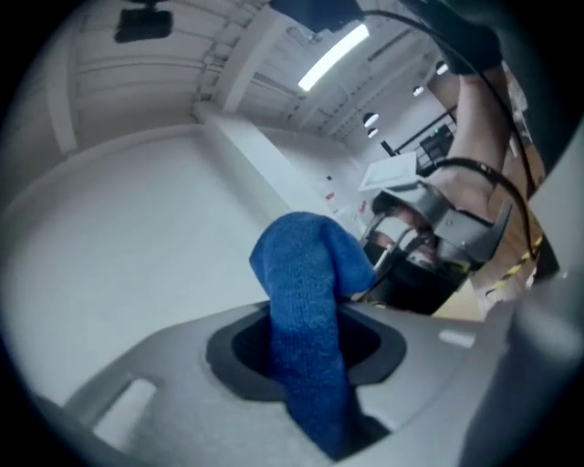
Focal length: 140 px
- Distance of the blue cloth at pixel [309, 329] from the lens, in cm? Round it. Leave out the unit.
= 7
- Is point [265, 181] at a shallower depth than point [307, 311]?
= no
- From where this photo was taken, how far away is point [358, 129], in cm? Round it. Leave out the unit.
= 317
